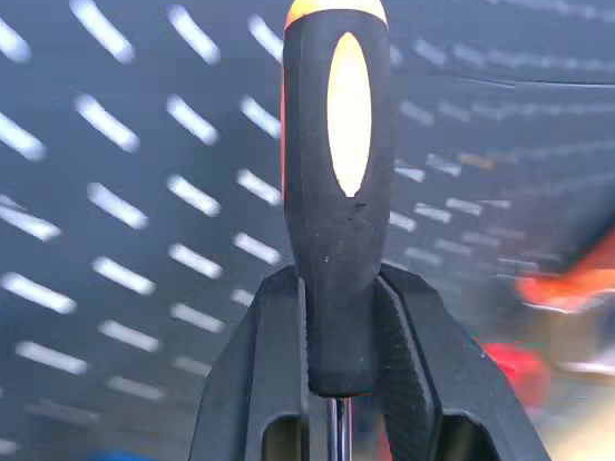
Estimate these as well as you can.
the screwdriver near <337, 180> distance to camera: 3.2 inches
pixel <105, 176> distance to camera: 5.1 inches
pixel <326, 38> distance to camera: 3.2 inches
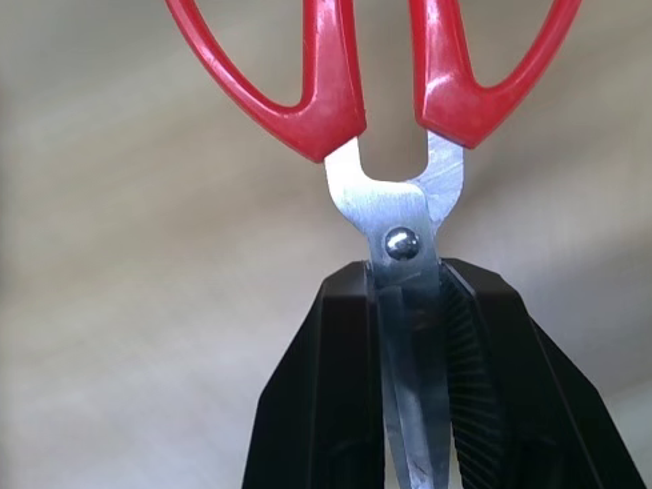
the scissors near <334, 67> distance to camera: 3.1 inches
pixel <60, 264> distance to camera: 6.1 inches
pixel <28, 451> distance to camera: 5.8 inches
